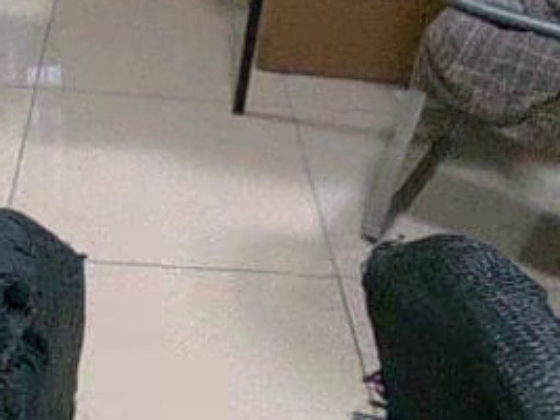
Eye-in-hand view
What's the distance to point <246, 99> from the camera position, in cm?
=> 172.8 cm from the camera.
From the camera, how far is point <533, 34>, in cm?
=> Depth: 119.8 cm.
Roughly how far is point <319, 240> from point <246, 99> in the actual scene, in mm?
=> It's about 439 mm.
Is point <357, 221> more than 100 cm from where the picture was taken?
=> Yes
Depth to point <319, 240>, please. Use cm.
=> Estimated at 140.7 cm.
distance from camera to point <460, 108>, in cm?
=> The camera is 122.1 cm from point <460, 108>.
